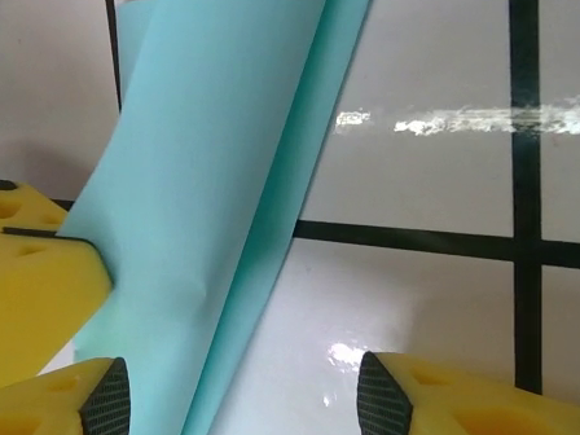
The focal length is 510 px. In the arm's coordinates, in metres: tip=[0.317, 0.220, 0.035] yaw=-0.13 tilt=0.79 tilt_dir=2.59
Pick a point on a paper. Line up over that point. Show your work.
Paper: at (168, 203)
Going straight down, the gripper lands at: (319, 337)
Gap right in the image ≈ -0.023 m
Gap up in the image ≈ 0.030 m
Image right, in the arm's axes = (cos(yaw), sin(yaw)) = (cos(-0.13), sin(-0.13)) = (0.992, -0.130)
Image up, in the arm's axes = (-sin(yaw), cos(yaw)) = (0.130, 0.992)
Move = gap right × image right + gap up × image up = -0.023 × (0.992, -0.130) + 0.030 × (0.130, 0.992) = (-0.019, 0.033) m
Target = tip + move = (0.317, 0.220) + (-0.019, 0.033) = (0.298, 0.253) m
Length of the move = √((-0.019)² + 0.033²) = 0.038 m
Lined up before moving (within 0.02 m)? 0.038 ≥ 0.02, so no
